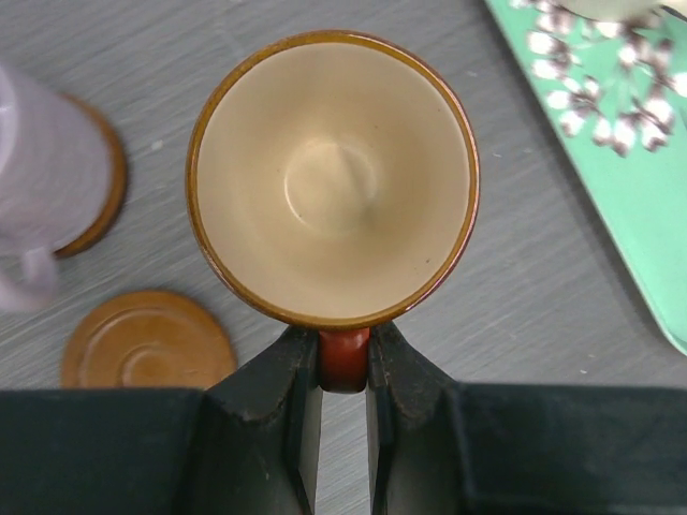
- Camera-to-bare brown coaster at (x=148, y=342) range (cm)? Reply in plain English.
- Close to 29.1 centimetres.
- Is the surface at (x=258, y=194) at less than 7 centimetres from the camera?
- No
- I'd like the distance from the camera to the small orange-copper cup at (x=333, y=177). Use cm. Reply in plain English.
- 10.6 centimetres or so.
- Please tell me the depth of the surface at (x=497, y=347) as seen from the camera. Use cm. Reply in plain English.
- Roughly 29.8 centimetres.
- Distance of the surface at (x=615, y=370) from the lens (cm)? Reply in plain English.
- It's 29.6 centimetres away.
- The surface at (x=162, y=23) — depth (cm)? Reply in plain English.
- Depth: 31.3 centimetres.
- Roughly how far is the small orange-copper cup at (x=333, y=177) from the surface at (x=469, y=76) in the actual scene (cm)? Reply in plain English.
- About 24.4 centimetres, straight-line.
